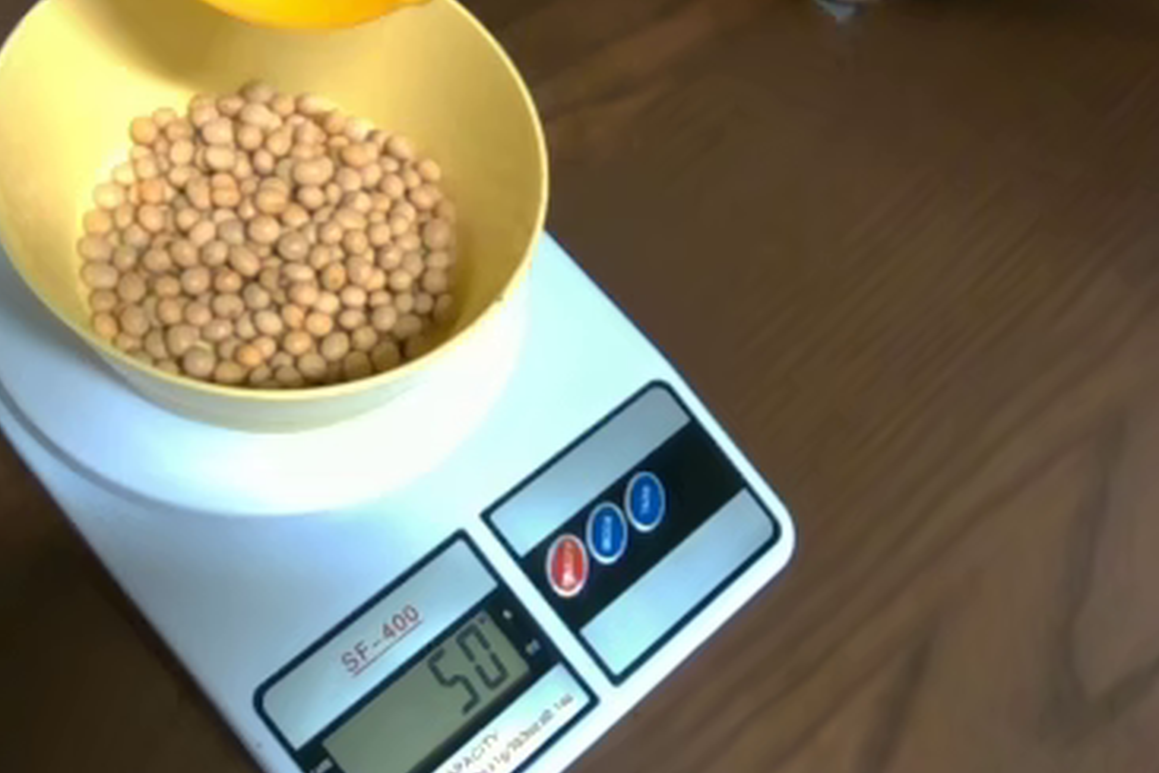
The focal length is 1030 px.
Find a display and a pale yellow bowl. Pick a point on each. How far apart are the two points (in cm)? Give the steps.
Display: pixel (470, 673), depth ≈ 25.4 cm
Pale yellow bowl: pixel (118, 45), depth ≈ 23.8 cm
Difference across the image ≈ 16.9 cm
Depth difference = 25.4 − 23.8 = 1.6 cm
Straight-line distance = √(difference across the image² + depth difference²) = √(16.9² + 1.6²) = 17.0 cm
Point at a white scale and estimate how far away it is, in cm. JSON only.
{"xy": [425, 578], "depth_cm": 25.7}
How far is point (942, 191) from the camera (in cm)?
35.6
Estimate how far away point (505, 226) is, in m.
0.242
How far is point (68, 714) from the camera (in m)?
0.254
